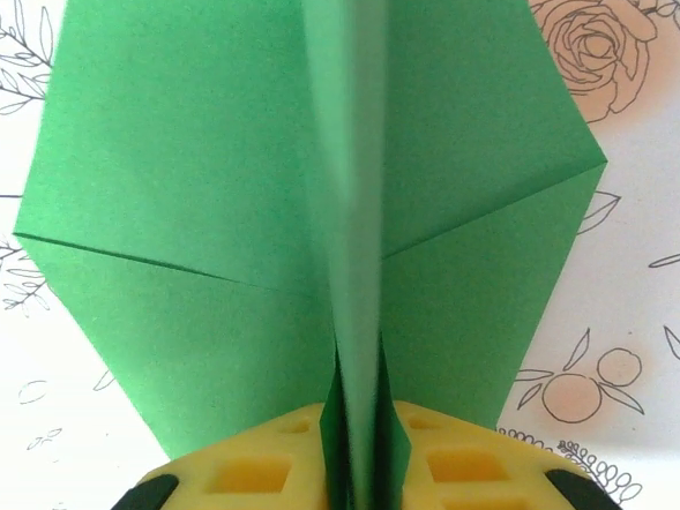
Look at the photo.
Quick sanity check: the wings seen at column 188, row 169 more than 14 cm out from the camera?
no
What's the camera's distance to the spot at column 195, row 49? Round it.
8 cm
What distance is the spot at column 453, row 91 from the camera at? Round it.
8 cm
